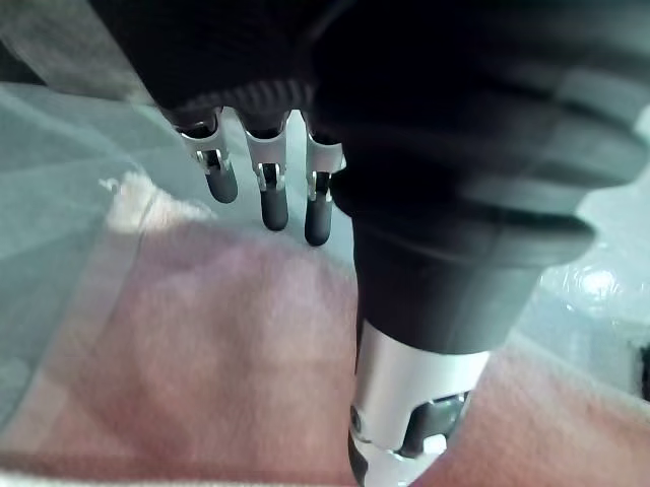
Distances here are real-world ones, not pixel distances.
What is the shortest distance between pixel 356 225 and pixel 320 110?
0.083 ft

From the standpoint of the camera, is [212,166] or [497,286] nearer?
[497,286]

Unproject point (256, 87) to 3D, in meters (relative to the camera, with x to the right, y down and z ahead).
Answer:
(-0.019, -0.041, 0.077)

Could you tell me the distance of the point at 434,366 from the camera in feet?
0.23

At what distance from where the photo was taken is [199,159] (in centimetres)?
15.2

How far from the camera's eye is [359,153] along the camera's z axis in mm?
61

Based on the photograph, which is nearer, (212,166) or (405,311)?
(405,311)

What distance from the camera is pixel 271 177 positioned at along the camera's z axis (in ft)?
0.55

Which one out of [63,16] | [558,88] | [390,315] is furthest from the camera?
[63,16]

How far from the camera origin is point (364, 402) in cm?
8.9

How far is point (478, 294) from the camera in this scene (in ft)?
0.20

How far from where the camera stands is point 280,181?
172 mm

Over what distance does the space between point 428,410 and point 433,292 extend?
0.04 meters

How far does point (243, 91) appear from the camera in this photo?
0.08 metres

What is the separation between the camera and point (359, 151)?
2.37 inches

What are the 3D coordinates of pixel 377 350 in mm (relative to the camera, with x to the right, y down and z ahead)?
(11, 24, 77)

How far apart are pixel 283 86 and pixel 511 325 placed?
7.6cm

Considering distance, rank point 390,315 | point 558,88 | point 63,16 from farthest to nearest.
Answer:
point 63,16 > point 390,315 > point 558,88

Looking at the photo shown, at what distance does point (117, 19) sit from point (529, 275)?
101 millimetres

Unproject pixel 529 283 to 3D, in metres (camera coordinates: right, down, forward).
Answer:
(0.041, 0.006, 0.064)

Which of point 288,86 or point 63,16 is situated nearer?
point 288,86

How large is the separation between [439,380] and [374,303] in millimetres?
24

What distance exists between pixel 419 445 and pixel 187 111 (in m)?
0.12
